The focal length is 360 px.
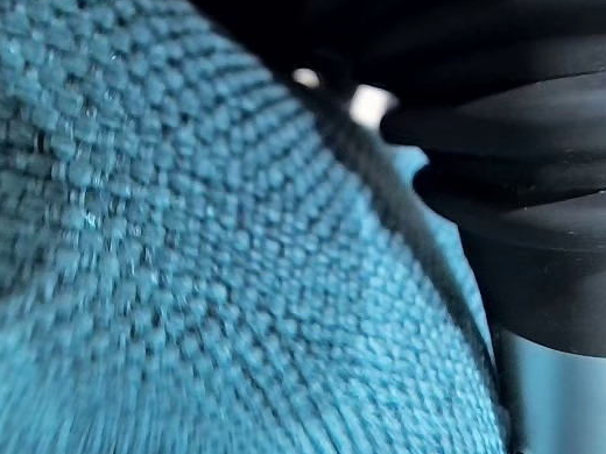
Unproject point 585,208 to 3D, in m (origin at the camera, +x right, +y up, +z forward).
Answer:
(0.050, 0.003, 0.063)

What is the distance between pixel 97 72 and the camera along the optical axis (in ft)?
0.196

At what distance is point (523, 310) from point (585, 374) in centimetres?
2.1

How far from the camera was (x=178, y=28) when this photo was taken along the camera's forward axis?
0.065 meters

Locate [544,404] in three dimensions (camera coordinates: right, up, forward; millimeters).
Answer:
(61, -45, 89)

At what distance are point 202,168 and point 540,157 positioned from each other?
59 mm

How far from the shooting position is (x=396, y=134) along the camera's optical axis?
0.256ft

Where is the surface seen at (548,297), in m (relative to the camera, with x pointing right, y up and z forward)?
(0.055, -0.016, 0.078)

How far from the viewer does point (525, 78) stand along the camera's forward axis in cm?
6.1

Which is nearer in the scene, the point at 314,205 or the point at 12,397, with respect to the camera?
the point at 12,397

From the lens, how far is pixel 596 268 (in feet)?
0.232

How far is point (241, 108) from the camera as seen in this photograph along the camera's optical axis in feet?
0.232

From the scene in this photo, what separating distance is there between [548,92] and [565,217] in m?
0.022

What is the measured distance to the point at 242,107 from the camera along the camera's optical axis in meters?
0.071

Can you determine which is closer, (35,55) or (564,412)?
(35,55)

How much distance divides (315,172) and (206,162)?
0.022 m

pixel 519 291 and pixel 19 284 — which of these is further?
pixel 519 291

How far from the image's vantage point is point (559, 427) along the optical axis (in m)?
0.088

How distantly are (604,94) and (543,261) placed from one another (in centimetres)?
3.4

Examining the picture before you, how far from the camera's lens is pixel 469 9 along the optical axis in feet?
0.240
